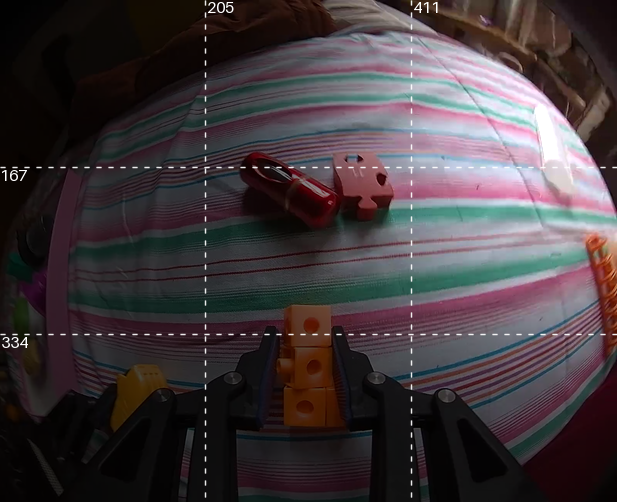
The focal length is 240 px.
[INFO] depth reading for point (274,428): 112 millimetres
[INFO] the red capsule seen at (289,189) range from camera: 130 millimetres
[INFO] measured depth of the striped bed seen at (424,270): 130 millimetres
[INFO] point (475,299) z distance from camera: 119 millimetres
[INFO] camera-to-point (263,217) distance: 152 millimetres
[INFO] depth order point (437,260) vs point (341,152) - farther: point (341,152)
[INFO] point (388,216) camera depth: 142 millimetres
